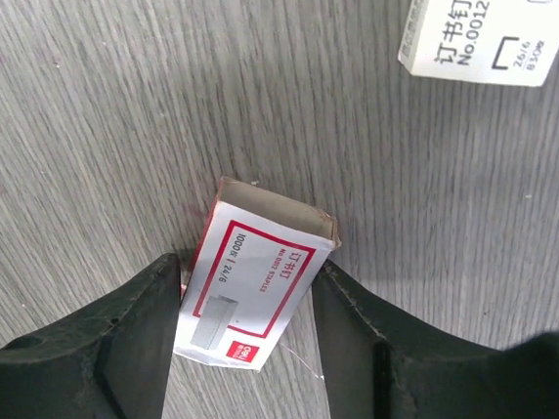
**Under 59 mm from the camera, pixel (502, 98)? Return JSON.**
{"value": false}

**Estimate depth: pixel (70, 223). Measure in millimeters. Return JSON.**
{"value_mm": 141}

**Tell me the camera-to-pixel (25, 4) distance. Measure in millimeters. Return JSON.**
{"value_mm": 104}

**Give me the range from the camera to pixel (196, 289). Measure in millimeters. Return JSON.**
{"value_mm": 135}

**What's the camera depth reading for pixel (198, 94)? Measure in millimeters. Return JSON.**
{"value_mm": 117}

